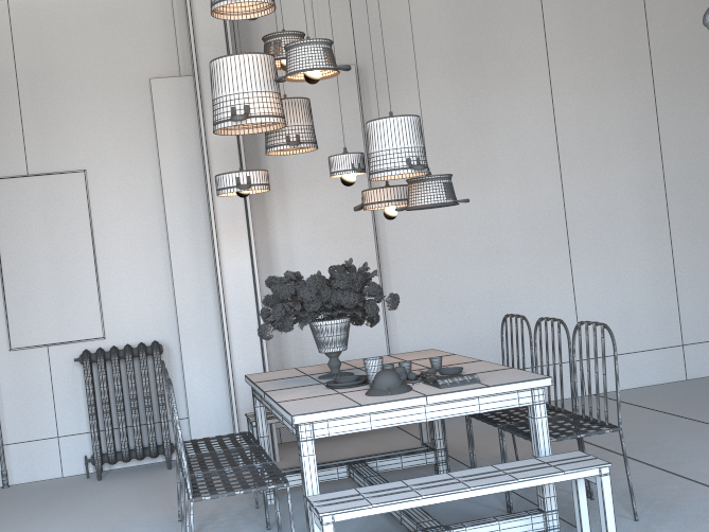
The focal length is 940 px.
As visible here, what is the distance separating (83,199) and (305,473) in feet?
13.0

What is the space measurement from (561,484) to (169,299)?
137 inches

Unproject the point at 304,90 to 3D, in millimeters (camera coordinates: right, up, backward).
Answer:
(-402, 1414, -7561)

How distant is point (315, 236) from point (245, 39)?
67.2 inches

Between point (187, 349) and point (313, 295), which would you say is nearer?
point (313, 295)

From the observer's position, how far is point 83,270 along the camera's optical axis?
730 cm

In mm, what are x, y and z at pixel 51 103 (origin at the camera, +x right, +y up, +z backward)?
(-2361, 1267, -7272)

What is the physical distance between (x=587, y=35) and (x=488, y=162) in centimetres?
149

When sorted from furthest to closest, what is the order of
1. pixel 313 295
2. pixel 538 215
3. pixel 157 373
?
1. pixel 538 215
2. pixel 157 373
3. pixel 313 295

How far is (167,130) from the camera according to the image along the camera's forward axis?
731 centimetres

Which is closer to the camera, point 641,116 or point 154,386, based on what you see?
point 154,386

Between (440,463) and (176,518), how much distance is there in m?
1.68

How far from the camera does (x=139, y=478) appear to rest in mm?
6904

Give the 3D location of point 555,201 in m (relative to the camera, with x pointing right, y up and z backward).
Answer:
(1.76, 0.56, -8.24)

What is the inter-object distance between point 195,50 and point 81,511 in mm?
3349

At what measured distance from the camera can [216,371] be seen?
737 cm

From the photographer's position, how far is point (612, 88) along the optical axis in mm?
8379

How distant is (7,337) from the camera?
715cm

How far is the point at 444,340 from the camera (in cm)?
799

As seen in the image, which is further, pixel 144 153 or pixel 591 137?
pixel 591 137

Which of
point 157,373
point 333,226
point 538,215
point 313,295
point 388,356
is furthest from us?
point 538,215

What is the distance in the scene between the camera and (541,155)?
822 cm

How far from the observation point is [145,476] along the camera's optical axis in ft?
22.8
